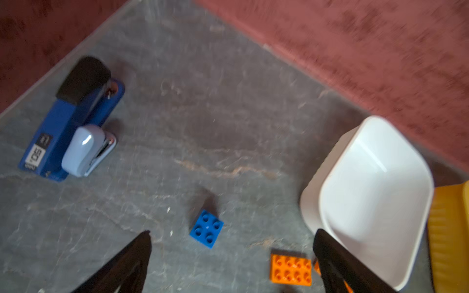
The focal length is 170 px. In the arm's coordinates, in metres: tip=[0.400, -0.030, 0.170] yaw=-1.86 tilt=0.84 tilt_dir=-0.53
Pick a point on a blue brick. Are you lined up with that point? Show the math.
Blue brick: at (207, 227)
Spot straight below the gripper: (205, 224)
Offset right in the picture ≈ 0.003 m
Offset up in the picture ≈ -0.003 m
Picture right, in the arm's axes = (cos(yaw), sin(yaw)) = (cos(-1.86), sin(-1.86)) = (-0.285, -0.958)
Picture up, in the arm's axes = (-sin(yaw), cos(yaw)) = (0.958, -0.285)
Move = offset right * picture right + offset up * picture up = 0.003 * (-0.285, -0.958) + (-0.003) * (0.958, -0.285) = (-0.004, -0.002) m
New position = tip + move = (0.400, -0.030) + (-0.004, -0.002) = (0.396, -0.032) m
Distance to move = sqrt((-0.004)^2 + (-0.002)^2) = 0.004 m
Lined up (within 0.02 m)? 0.004 < 0.02, so yes
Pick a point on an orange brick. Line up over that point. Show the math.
Orange brick: at (290, 270)
Spot straight below the gripper: (205, 224)
Offset right in the picture ≈ 0.131 m
Offset up in the picture ≈ -0.064 m
Picture right, in the arm's axes = (cos(yaw), sin(yaw)) = (cos(-1.86), sin(-1.86)) = (-0.285, -0.958)
Picture up, in the arm's axes = (-sin(yaw), cos(yaw)) = (0.958, -0.285)
Move = offset right * picture right + offset up * picture up = 0.131 * (-0.285, -0.958) + (-0.064) * (0.958, -0.285) = (-0.099, -0.107) m
New position = tip + move = (0.400, -0.030) + (-0.099, -0.107) = (0.301, -0.137) m
Distance to move = sqrt((-0.099)^2 + (-0.107)^2) = 0.146 m
Lined up before moving (within 0.02 m)? 0.146 >= 0.02, so no
